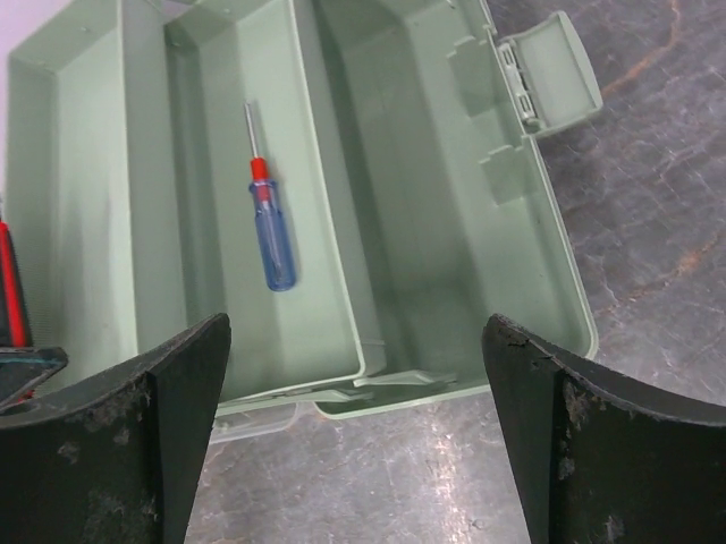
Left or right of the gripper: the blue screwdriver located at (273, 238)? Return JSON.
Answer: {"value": "left"}
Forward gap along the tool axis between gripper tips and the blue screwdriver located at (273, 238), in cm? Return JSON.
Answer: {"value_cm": 17.1}
